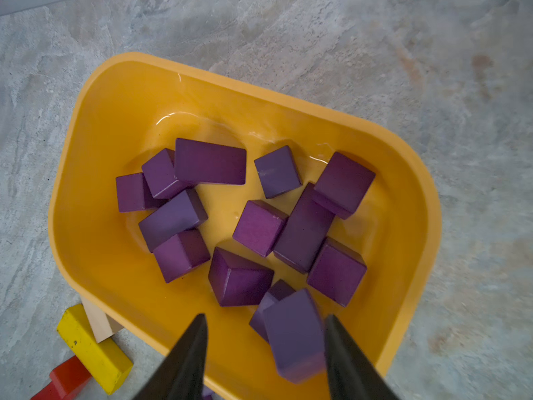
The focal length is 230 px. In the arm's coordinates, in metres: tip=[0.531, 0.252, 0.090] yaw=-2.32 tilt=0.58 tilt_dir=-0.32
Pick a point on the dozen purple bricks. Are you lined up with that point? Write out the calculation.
Dozen purple bricks: pixel (210, 160)
Spot straight below the gripper: (288, 296)
Gap right in the picture ≈ -0.059 m
Gap up in the picture ≈ 0.079 m
Picture right, in the arm's axes = (cos(yaw), sin(yaw)) = (cos(-2.32), sin(-2.32)) = (-0.681, -0.732)
Picture up, in the arm's axes = (-sin(yaw), cos(yaw)) = (0.732, -0.681)
Move = gap right × picture right + gap up × picture up = -0.059 × (-0.681, -0.732) + 0.079 × (0.732, -0.681) = (0.098, -0.011) m
New position = tip + move = (0.531, 0.252) + (0.098, -0.011) = (0.629, 0.241) m
Length of the move = √(0.098² + (-0.011)²) = 0.099 m
Lined up (within 0.02 m)? 0.099 ≥ 0.02, so no
